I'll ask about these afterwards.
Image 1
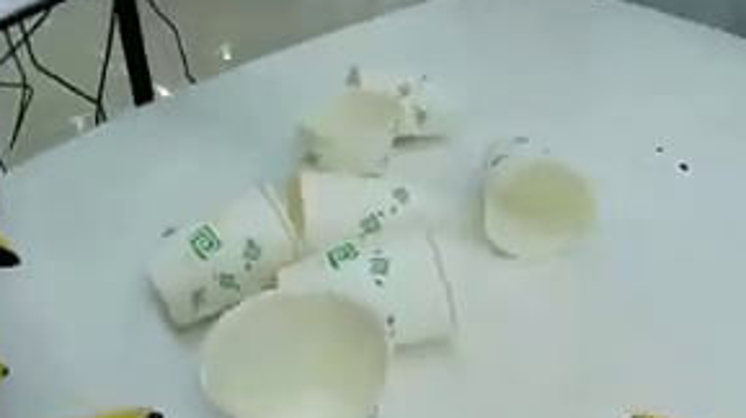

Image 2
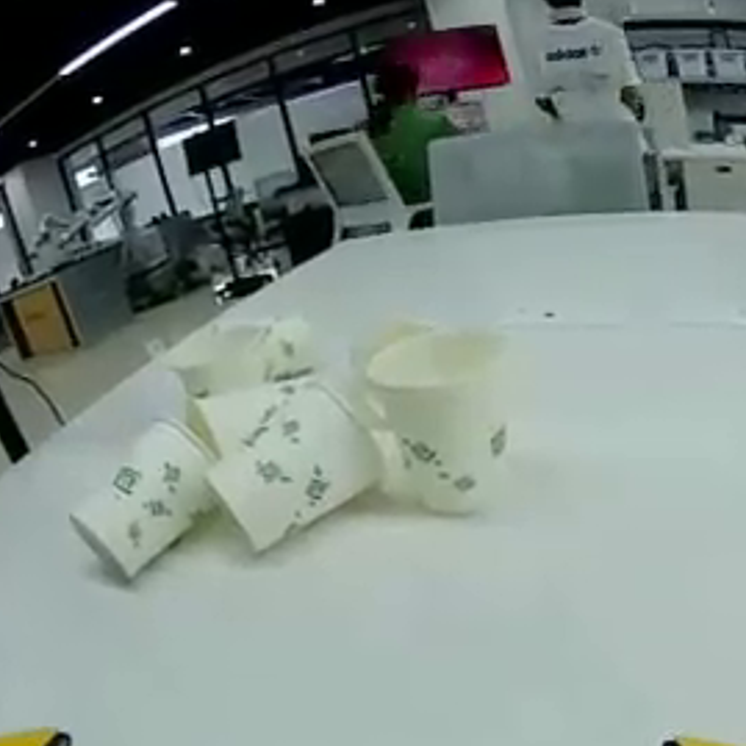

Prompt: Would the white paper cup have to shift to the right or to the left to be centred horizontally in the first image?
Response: left

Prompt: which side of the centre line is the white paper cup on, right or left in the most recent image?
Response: left

